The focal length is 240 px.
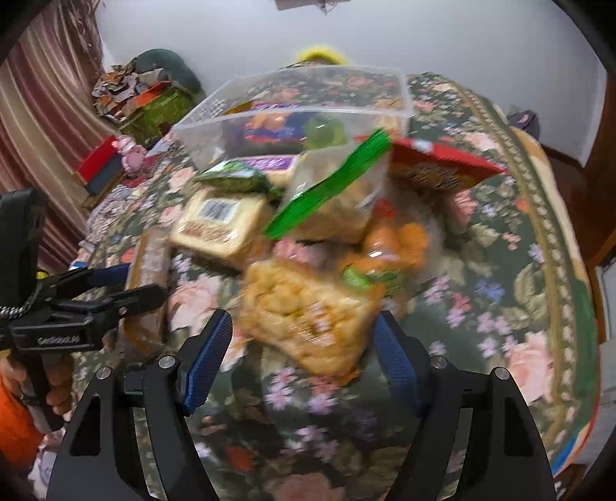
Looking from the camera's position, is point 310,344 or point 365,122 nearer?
point 310,344

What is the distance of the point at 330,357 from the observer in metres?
0.106

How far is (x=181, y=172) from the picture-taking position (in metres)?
0.301

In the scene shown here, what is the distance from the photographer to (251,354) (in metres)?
0.133

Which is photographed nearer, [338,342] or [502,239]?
[338,342]

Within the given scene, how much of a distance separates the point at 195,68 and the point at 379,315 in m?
1.890

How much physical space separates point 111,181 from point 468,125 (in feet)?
4.328

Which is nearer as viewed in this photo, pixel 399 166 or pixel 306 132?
pixel 399 166

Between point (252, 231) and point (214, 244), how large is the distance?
0.093 ft

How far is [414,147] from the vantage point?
0.105 m

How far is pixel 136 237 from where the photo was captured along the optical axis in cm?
24.7

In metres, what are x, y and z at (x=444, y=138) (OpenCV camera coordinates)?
(0.181, -0.149, 0.234)

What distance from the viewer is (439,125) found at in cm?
26.7

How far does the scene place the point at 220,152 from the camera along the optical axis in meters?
0.253

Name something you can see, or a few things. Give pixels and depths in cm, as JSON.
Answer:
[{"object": "red packet", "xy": [443, 165], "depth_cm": 11.0}, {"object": "green-topped bag", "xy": [335, 192], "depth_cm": 11.5}]

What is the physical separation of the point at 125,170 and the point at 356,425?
1.241 m

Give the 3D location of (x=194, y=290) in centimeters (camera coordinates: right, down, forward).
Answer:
(-8.8, 2.8, 18.1)

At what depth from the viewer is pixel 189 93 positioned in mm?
1297
